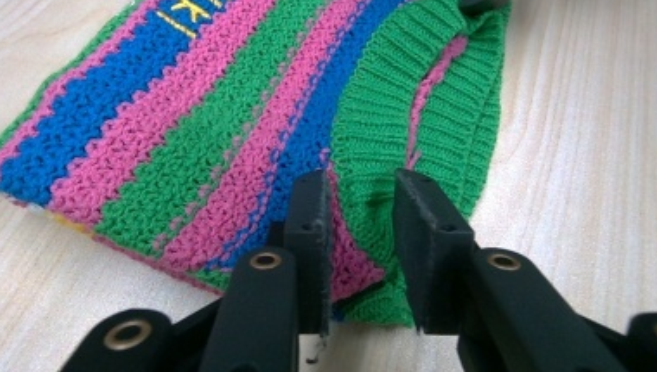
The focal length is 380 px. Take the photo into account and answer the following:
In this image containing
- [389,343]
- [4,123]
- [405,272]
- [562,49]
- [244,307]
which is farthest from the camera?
[562,49]

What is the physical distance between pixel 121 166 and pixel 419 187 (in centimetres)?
7.0

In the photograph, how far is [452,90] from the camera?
0.135m

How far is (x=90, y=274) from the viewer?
11.1cm

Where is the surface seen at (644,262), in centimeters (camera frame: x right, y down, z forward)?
(10.2, 2.4, 12.0)

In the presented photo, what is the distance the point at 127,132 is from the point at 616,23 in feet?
0.644

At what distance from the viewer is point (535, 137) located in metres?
0.136

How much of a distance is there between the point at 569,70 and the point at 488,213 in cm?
7.6

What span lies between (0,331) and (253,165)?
85 millimetres

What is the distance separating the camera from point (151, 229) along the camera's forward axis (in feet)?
0.307

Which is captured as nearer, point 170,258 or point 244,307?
point 244,307

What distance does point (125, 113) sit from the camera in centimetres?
9.4

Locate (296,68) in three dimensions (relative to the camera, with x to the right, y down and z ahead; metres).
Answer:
(-0.010, -0.036, 0.115)

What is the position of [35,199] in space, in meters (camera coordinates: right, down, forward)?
(-0.065, 0.003, 0.083)

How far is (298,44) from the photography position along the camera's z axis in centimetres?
12.2

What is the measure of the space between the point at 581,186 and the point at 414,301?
0.090 metres

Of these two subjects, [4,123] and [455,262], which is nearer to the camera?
[455,262]

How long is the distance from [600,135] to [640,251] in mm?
43

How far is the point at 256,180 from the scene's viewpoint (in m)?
0.096

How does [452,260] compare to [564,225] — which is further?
[564,225]

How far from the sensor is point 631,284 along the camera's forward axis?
11.7 centimetres

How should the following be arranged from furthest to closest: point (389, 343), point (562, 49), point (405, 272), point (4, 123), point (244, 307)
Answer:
point (562, 49) → point (4, 123) → point (389, 343) → point (405, 272) → point (244, 307)

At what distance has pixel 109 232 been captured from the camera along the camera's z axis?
96mm
